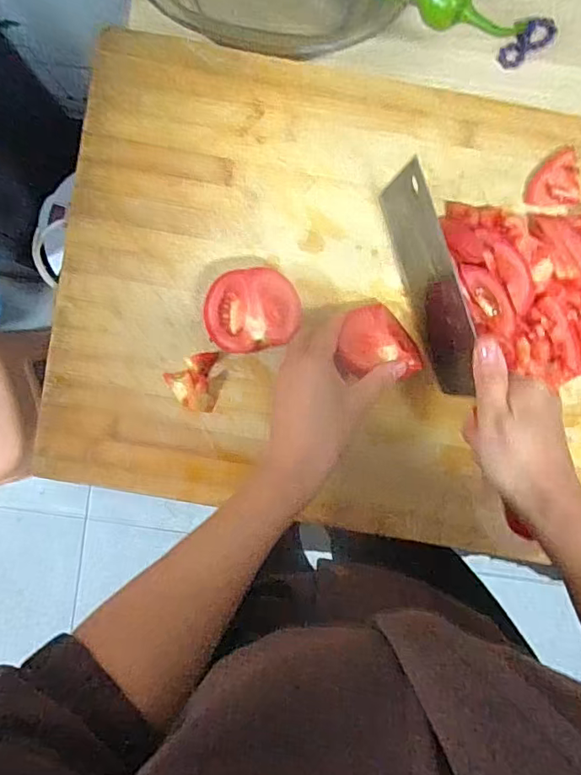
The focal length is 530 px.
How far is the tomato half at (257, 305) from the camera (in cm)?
41.2
